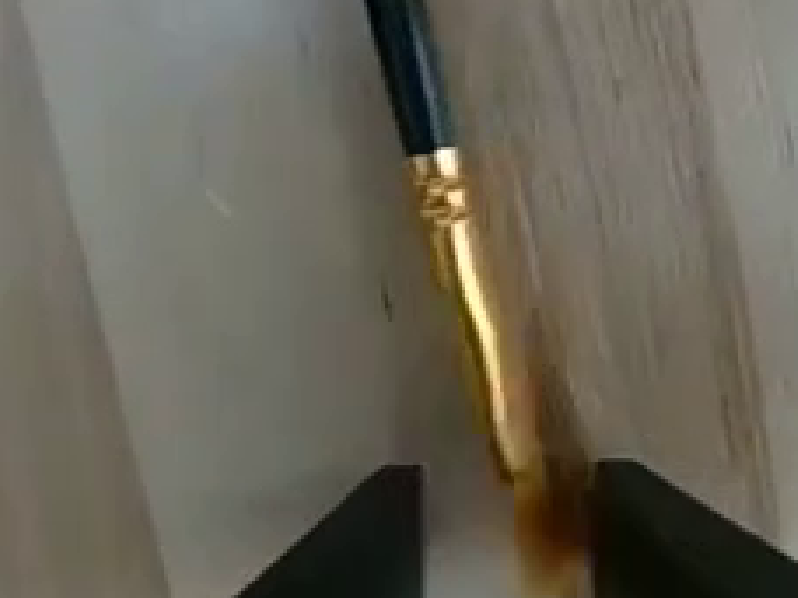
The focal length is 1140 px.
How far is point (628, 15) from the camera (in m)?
0.099
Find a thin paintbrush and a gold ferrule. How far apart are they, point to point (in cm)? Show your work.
Thin paintbrush: at (519, 403), depth: about 10.4 cm
Gold ferrule: at (442, 180), depth: about 10.0 cm
Gap across the image: about 2.1 cm
Depth gap = 10.4 - 10.0 = 0.4 cm
Total distance = sqrt(gap across the image^2 + depth gap^2) = sqrt(2.1^2 + 0.4^2) = 2.1 cm
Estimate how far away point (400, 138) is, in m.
0.101
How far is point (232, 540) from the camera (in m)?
0.107
